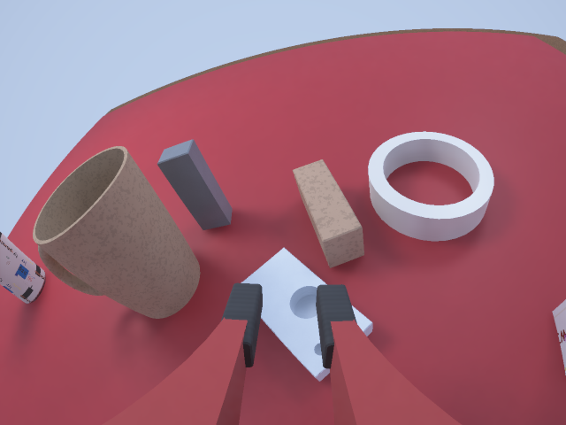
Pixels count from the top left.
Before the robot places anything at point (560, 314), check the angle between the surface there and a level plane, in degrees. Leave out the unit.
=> 90
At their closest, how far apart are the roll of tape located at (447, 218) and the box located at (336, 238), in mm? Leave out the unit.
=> 24
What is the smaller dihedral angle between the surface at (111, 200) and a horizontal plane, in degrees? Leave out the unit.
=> 89
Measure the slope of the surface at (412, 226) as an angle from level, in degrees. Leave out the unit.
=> 90
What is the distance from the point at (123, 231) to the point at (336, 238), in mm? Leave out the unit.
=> 121
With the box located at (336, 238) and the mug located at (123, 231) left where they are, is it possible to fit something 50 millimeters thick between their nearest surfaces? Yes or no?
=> yes
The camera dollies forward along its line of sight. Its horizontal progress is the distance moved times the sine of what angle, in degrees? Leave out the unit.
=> 45
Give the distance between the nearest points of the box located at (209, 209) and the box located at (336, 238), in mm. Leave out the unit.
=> 63
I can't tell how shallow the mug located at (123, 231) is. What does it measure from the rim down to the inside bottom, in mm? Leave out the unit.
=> 105
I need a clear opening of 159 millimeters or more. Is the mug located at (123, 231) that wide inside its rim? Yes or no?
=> no
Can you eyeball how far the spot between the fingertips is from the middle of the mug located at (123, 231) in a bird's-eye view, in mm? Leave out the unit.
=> 136
